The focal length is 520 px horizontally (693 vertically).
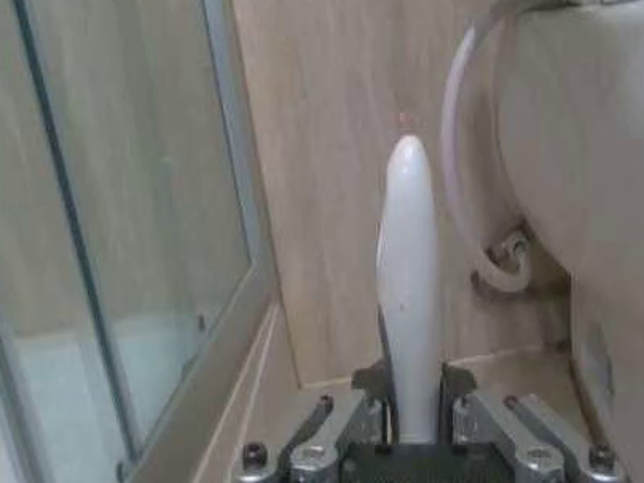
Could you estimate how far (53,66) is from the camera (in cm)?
48.8

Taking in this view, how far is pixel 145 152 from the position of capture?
0.641 metres

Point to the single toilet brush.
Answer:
[408, 271]

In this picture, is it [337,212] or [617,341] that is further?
[337,212]

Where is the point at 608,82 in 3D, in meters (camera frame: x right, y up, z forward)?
(0.195, 0.082, 0.329)

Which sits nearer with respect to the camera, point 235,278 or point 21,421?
point 21,421

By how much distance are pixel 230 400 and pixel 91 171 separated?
10.91 inches

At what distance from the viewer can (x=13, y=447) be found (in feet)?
1.256

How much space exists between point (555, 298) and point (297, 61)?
47.1 cm

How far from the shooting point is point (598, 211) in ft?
1.231

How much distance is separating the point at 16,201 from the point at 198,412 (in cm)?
27.0

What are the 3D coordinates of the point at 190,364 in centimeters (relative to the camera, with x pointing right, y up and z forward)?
(-15.3, -10.8, 63.8)

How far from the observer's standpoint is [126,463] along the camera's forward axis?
1.622 feet

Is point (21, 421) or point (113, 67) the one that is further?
point (113, 67)

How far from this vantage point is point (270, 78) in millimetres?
704

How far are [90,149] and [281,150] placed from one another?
0.245 meters

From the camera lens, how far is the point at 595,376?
2.090ft

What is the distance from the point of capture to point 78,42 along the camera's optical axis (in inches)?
20.75
